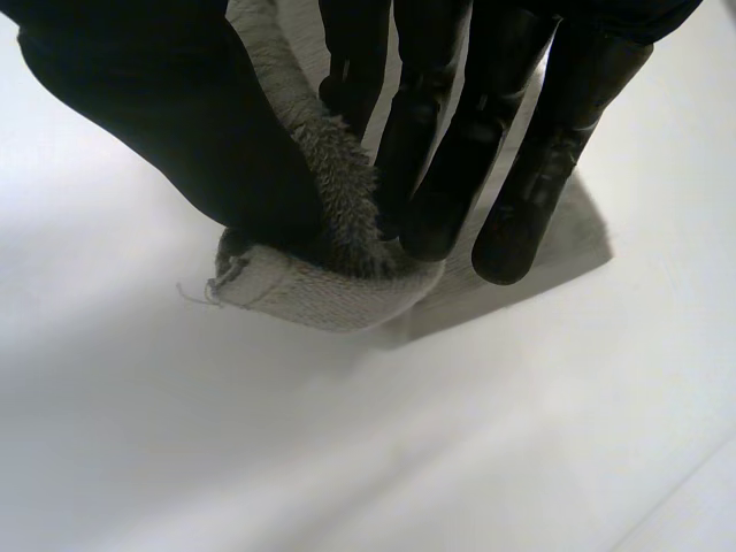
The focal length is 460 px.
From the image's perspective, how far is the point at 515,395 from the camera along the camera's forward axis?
297mm

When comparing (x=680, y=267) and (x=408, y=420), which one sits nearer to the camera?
(x=408, y=420)

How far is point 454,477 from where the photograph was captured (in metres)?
0.277

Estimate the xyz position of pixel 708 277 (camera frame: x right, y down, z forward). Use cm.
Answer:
(30.7, 0.5, 39.9)

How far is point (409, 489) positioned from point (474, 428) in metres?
0.055

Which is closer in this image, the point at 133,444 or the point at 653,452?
the point at 133,444

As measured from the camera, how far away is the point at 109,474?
0.226 meters

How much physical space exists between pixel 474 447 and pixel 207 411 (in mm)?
162

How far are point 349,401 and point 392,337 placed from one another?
0.046 metres

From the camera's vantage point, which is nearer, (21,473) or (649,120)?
(21,473)

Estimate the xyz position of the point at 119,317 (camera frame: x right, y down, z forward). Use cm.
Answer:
(-12.8, 2.4, 23.6)

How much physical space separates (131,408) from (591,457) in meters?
0.293

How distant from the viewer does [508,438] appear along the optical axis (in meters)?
0.290

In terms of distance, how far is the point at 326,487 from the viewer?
25.3 cm

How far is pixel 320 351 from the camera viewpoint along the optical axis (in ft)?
0.862

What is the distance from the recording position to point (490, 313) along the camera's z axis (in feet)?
0.998

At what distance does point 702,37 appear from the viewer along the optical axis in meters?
0.452

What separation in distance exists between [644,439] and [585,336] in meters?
0.087

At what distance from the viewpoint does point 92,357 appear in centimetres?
23.1

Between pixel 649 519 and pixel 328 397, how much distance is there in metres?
0.252

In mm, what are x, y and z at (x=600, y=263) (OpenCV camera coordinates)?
(188, -7, 358)
